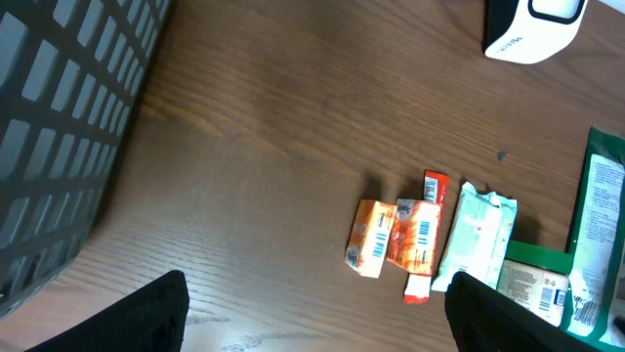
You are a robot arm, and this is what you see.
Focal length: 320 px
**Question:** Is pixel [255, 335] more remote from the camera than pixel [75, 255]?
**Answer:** Yes

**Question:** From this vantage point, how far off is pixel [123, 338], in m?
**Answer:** 0.066 m

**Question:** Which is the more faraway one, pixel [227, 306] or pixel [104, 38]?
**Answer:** Pixel [227, 306]

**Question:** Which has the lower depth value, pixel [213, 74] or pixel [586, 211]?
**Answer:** Pixel [213, 74]

